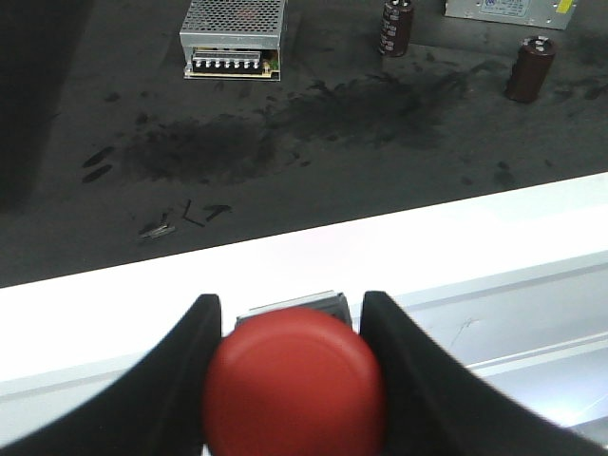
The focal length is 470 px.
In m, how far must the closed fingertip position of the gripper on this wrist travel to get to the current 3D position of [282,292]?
0.175

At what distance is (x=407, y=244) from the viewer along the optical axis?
12.34 inches

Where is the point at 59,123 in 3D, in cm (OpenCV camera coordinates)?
(-21.5, -7.7, 43.3)

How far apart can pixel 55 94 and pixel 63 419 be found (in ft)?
1.520

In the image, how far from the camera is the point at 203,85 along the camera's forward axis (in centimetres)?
46.6

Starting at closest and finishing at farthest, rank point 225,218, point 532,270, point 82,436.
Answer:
point 82,436
point 532,270
point 225,218

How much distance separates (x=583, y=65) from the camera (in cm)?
47.5

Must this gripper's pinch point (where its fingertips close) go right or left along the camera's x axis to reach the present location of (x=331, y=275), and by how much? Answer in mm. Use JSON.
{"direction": "right", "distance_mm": 24}

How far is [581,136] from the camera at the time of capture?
408 mm

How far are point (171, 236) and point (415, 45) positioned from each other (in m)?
0.333

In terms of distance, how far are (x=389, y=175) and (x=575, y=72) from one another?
243 mm

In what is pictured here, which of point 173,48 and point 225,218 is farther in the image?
point 173,48

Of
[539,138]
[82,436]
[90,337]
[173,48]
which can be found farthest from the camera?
[173,48]

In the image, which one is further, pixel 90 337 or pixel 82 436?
pixel 90 337

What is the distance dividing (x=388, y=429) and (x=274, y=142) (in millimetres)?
334

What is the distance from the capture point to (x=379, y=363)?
0.321 ft

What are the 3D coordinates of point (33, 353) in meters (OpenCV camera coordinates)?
(-0.151, 0.085, 0.275)

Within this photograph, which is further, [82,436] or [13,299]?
[13,299]

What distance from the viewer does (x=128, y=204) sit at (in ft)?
1.208

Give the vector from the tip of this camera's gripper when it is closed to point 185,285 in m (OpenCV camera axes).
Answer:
(-0.069, 0.020, 0.177)

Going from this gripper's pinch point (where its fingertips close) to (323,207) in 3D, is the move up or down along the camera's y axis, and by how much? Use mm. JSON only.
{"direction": "up", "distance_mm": 30}

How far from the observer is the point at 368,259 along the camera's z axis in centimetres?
30.7

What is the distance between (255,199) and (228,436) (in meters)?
0.286

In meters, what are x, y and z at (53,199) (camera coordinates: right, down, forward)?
(-0.189, -0.006, 0.373)

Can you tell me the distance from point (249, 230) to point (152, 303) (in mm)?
90

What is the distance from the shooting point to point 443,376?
0.080 meters

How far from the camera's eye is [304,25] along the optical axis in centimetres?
53.7
